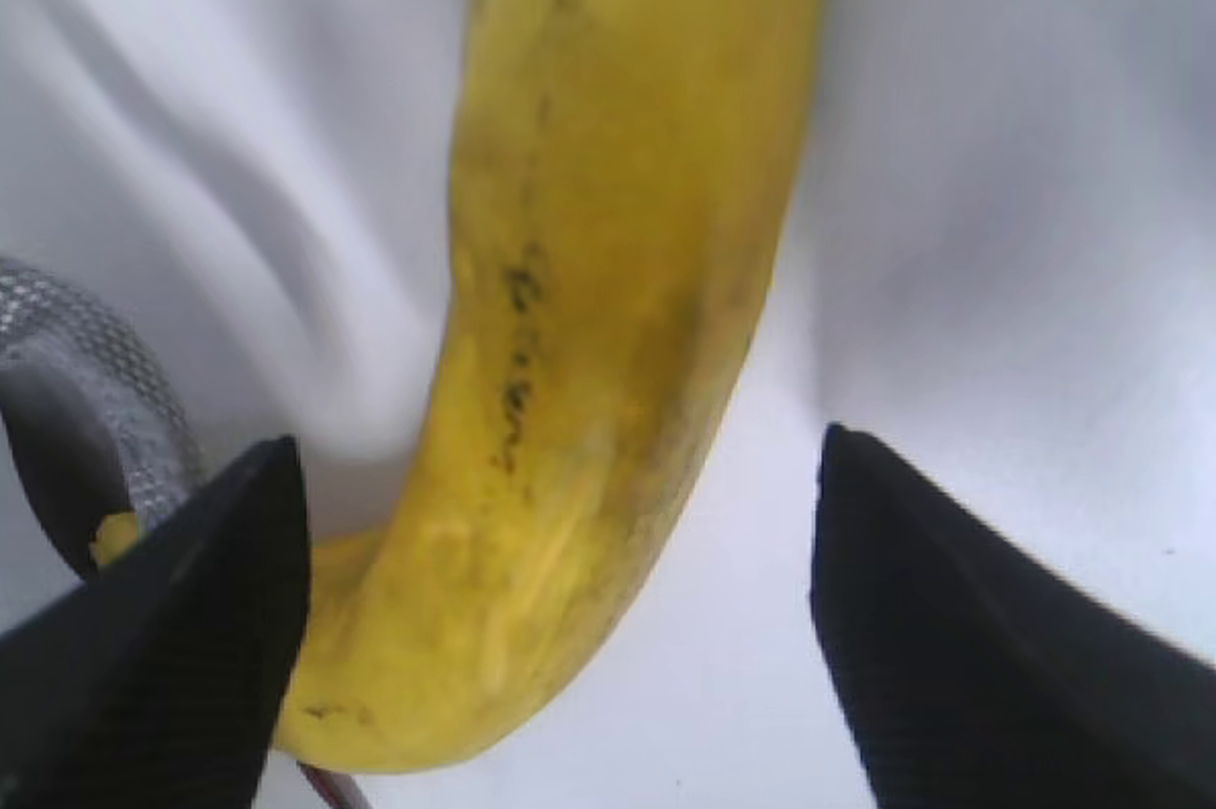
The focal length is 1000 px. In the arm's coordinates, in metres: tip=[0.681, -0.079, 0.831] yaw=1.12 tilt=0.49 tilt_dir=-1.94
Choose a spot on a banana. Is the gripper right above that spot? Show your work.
Banana: pixel (614, 254)
Going straight down, the gripper lands at: (557, 508)
Offset right in the picture ≈ 0.006 m
Offset up in the picture ≈ 0.035 m
Picture right, in the arm's axes = (cos(yaw), sin(yaw)) = (cos(1.12), sin(1.12)) = (0.436, 0.900)
Picture up, in the arm's axes = (-sin(yaw), cos(yaw)) = (-0.900, 0.436)
Move = offset right × picture right + offset up × picture up = 0.006 × (0.436, 0.900) + 0.035 × (-0.900, 0.436) = (-0.029, 0.021) m
Goal = tip + move = (0.681, -0.079) + (-0.029, 0.021) = (0.652, -0.058) m
Distance to move = √((-0.029)² + 0.021²) = 0.036 m
Lined up (within 0.02 m)? 0.036 ≥ 0.02, so no
